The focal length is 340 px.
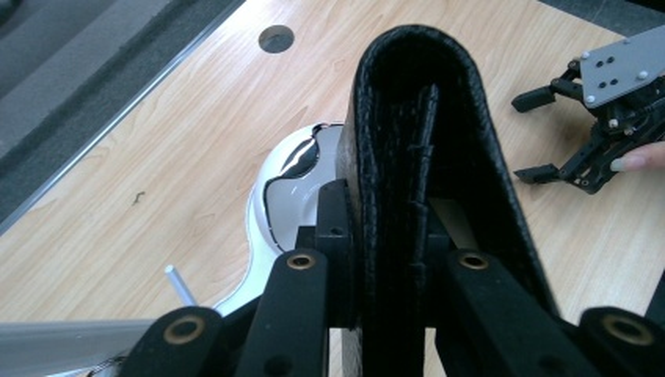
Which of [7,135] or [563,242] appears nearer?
[563,242]

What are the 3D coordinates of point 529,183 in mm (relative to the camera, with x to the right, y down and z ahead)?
(210, -6, 362)

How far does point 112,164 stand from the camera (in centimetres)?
41.0

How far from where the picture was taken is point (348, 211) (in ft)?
0.31

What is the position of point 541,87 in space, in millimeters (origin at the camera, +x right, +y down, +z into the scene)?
(229, -111, 371)

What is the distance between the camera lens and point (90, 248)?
0.38 meters

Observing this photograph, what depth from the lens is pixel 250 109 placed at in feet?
1.39

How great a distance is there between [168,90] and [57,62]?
1137 millimetres

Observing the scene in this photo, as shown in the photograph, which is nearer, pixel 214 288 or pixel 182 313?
pixel 182 313

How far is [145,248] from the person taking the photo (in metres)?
0.37

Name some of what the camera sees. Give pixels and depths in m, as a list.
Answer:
- white stand (270, 204): 0.269 m
- black leather case (427, 148): 0.080 m

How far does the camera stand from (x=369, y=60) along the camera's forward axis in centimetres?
8.4

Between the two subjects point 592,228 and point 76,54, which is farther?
point 76,54

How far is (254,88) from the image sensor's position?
1.421 ft

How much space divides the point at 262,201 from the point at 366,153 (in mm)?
198

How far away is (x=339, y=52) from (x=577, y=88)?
0.890 ft

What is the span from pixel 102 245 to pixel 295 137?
267 mm

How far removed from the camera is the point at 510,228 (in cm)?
8.8
